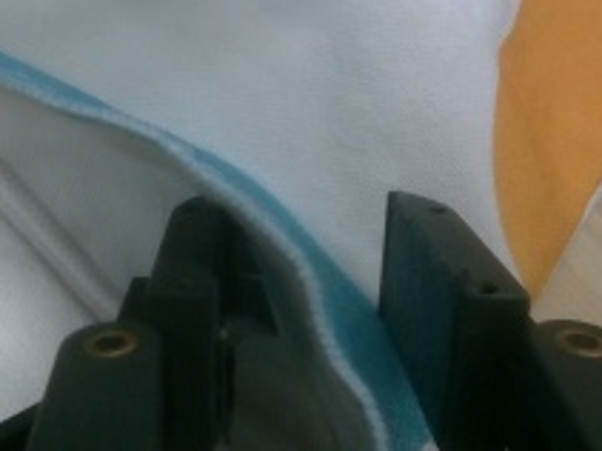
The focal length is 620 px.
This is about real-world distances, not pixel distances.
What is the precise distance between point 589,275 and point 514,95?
0.049 metres

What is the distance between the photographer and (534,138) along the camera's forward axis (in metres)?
0.161

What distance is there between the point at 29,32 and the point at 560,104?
5.26 inches

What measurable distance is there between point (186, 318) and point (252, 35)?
0.091m

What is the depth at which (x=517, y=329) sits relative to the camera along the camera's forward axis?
7.5cm

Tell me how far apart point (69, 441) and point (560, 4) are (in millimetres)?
178

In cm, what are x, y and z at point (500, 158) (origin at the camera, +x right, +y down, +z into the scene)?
(4.8, -1.6, 15.3)

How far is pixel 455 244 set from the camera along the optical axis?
8.7 cm

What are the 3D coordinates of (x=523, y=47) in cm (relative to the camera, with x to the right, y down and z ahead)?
(6.0, -4.9, 17.2)

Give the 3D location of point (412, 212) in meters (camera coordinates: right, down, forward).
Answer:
(0.017, -0.002, 0.096)

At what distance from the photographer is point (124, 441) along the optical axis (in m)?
0.056

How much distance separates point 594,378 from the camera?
67 mm

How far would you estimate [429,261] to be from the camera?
0.281 feet

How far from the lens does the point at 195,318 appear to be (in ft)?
0.241

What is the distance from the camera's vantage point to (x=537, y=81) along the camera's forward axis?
0.554 ft

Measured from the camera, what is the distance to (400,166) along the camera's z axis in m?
0.140
